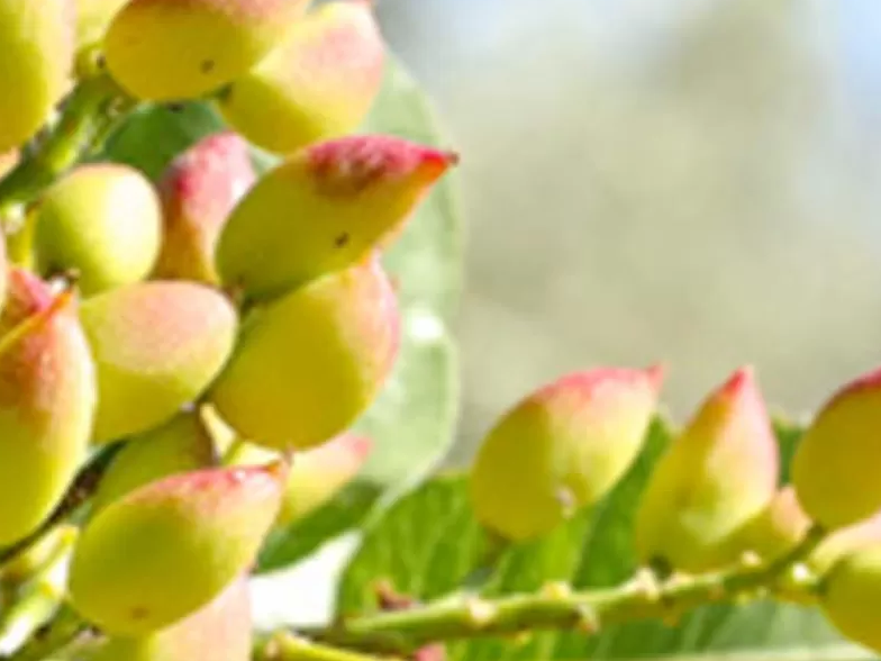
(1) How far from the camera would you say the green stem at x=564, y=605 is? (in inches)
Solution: 13.3 inches
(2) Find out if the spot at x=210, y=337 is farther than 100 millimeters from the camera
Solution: Yes
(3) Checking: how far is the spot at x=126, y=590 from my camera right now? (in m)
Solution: 0.286 meters
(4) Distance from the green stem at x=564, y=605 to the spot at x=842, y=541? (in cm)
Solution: 2.5 centimeters
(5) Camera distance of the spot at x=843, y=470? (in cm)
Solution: 32.9 centimeters
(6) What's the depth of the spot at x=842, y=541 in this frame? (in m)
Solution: 0.338 meters
